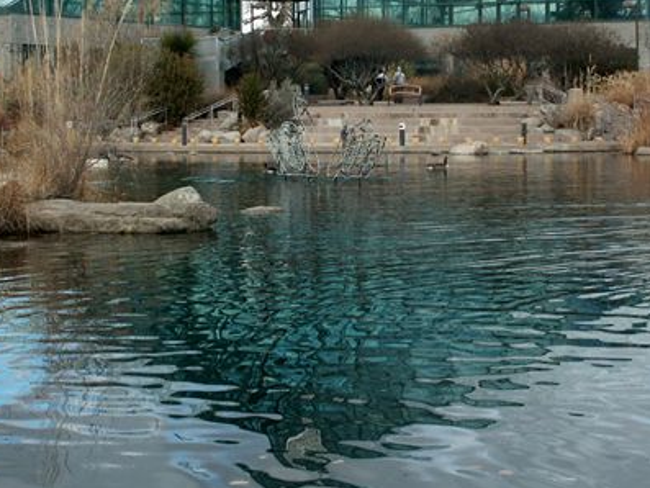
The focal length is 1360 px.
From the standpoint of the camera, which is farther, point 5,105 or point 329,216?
point 5,105

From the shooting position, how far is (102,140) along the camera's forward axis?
1640 cm

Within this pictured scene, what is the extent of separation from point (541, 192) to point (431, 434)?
1352 centimetres

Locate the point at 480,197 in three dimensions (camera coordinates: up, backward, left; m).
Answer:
(0.62, -17.89, -2.06)

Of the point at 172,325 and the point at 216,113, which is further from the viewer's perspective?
the point at 216,113

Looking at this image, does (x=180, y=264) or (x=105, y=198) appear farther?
(x=105, y=198)

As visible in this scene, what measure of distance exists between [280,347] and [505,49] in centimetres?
3661

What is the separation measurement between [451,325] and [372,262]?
2.92 metres

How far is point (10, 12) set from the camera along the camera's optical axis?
42828 mm

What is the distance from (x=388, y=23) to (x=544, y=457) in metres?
42.0

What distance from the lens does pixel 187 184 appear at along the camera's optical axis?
21.2 metres

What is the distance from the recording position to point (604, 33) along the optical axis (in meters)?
44.6

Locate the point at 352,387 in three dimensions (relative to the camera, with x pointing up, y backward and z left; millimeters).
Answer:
(-669, -6394, -131)

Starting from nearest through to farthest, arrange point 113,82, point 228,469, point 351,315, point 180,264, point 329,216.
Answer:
point 228,469, point 351,315, point 180,264, point 329,216, point 113,82

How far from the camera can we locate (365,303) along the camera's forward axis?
8793 mm

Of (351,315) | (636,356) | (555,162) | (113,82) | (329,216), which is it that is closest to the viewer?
(636,356)

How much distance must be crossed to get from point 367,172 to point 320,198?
4866 millimetres

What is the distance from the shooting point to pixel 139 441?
5.53 m

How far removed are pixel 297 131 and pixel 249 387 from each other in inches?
743

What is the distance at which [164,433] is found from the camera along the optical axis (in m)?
5.64

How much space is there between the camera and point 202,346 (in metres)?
7.44

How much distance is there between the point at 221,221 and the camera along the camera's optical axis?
14.6 m

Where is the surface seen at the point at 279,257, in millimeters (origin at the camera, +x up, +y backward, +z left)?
(-114, -11282, 380)
